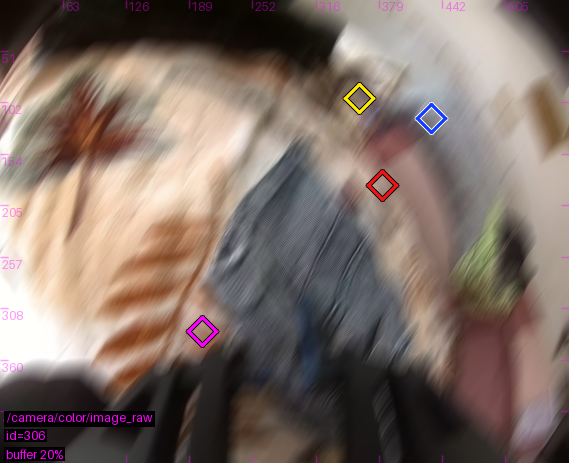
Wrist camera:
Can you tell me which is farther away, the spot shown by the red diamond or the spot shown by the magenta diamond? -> the spot shown by the red diamond
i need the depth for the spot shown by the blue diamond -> approx. 47 cm
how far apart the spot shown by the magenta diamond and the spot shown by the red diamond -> approx. 59 cm
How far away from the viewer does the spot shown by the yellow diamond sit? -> approx. 54 cm
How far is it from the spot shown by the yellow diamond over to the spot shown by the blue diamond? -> approx. 24 cm
